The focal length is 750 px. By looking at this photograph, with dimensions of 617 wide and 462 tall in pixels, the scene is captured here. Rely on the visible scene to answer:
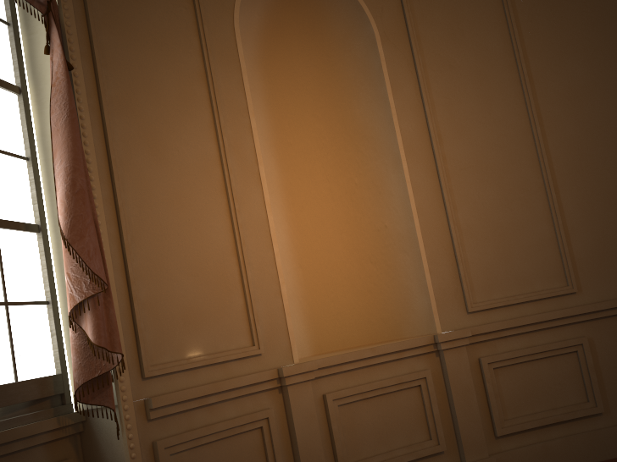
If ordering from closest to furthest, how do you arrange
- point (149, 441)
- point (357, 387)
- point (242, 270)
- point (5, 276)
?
point (5, 276) → point (149, 441) → point (242, 270) → point (357, 387)

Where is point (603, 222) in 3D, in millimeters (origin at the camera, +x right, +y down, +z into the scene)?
(1779, -54, 4563)

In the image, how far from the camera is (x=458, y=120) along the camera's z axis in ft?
14.9

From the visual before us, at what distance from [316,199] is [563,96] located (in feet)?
5.42

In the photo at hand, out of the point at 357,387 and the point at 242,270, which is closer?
the point at 242,270

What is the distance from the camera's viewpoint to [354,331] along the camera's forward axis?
14.8 ft

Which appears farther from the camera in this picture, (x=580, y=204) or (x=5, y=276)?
(x=580, y=204)

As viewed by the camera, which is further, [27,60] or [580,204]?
[580,204]

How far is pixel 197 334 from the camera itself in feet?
11.3

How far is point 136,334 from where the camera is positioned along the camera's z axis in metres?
3.18

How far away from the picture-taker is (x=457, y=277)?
4.36 meters

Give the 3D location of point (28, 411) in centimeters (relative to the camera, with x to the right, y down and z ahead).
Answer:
(-110, 71, 293)

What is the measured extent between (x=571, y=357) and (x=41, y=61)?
331 cm

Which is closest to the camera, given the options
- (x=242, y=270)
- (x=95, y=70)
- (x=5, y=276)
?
(x=5, y=276)

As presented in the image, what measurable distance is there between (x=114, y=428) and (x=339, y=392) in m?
1.23

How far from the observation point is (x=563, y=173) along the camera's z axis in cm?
460

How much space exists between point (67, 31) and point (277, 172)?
63.3 inches

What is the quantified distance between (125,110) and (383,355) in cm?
186

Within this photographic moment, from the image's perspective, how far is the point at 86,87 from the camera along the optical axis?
3.28 m

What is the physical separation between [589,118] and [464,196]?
0.96 metres

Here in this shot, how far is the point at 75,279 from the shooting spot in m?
2.99

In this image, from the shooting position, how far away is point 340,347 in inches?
176

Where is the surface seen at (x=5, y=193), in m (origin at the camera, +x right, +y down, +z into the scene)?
(-1.23, -0.15, 3.04)
